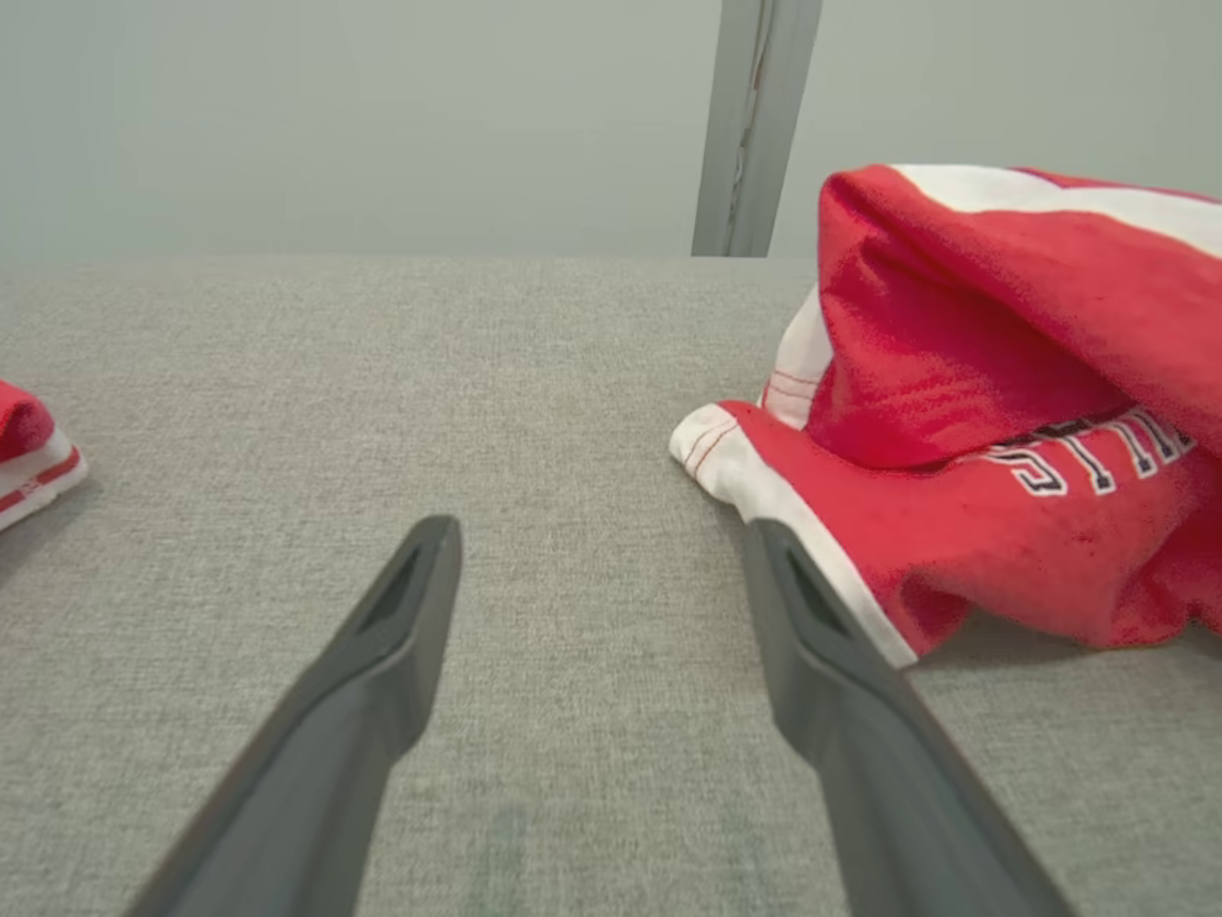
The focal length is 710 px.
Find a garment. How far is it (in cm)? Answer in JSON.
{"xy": [1116, 425], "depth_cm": 16.1}
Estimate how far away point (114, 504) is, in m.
0.208
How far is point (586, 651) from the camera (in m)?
0.176
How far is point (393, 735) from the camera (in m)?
0.082
